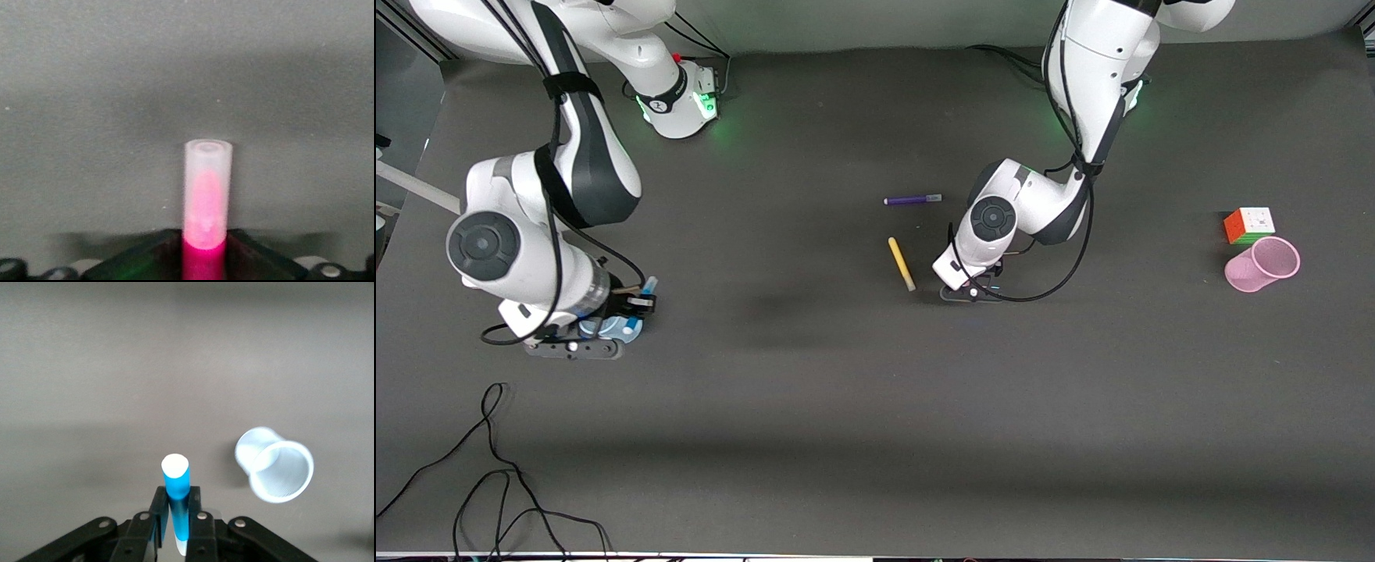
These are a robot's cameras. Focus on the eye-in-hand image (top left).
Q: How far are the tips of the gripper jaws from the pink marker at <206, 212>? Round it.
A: 5 cm
